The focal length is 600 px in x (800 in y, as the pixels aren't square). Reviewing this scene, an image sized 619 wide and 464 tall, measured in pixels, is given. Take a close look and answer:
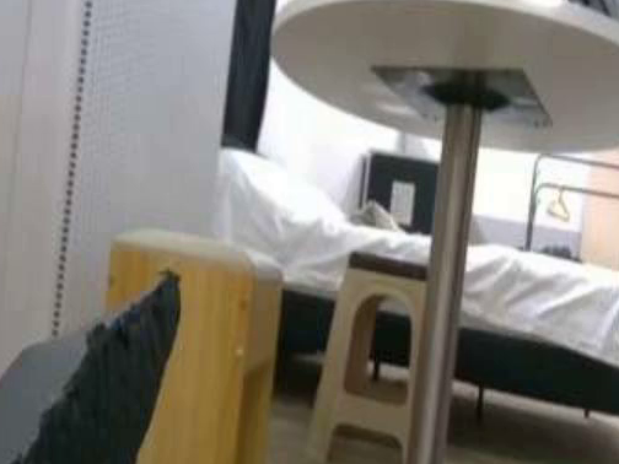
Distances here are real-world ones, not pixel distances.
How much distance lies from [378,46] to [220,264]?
1.170 feet

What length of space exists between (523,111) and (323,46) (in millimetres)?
373

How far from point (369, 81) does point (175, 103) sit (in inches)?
25.68

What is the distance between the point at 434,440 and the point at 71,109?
0.876 m

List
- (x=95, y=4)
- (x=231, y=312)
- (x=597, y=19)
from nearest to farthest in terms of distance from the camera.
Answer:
(x=597, y=19)
(x=231, y=312)
(x=95, y=4)

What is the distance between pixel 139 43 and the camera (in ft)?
4.690

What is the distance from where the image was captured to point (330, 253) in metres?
2.095

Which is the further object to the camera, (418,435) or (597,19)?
(418,435)

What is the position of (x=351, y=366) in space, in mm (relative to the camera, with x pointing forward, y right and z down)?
(1693, 125, 290)

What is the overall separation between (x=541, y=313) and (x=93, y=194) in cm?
122.1

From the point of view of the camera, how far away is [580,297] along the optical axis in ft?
5.470

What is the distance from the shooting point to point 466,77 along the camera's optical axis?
97.8 centimetres

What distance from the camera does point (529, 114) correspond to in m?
1.071

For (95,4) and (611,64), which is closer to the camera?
(611,64)

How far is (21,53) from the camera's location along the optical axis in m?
1.291

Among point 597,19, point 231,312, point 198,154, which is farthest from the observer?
point 198,154

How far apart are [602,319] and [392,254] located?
2.173ft

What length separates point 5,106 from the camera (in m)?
1.291

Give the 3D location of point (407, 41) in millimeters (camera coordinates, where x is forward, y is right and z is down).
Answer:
(900, 148, -213)

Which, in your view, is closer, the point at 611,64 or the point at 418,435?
the point at 611,64

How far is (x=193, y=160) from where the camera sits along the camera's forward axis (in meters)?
1.683

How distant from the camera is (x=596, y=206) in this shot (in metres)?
3.936

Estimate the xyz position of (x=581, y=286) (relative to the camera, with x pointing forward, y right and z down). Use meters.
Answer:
(1.667, 0.799, 0.118)
